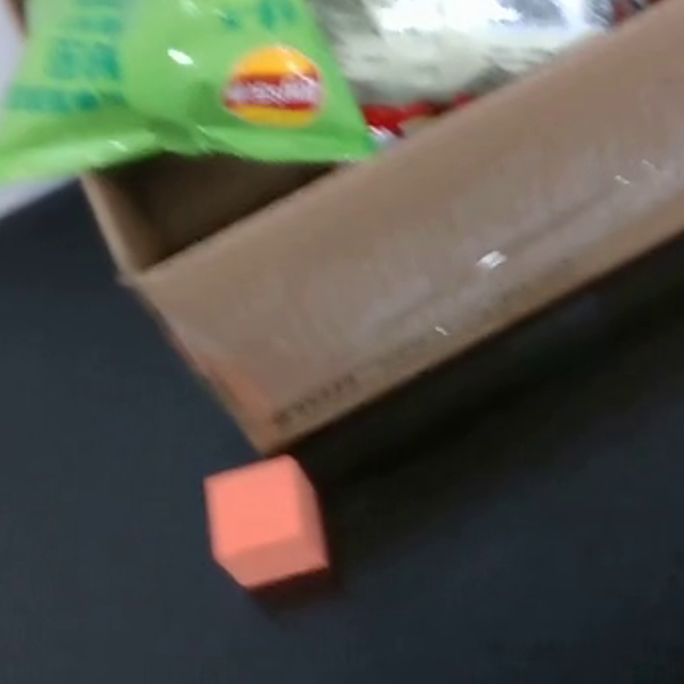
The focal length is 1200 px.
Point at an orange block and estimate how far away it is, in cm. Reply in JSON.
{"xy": [262, 507], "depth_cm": 46.6}
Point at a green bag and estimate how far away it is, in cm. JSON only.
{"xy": [178, 40], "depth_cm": 37.4}
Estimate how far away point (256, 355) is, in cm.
44.8
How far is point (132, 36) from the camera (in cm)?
37.8
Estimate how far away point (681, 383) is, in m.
0.50
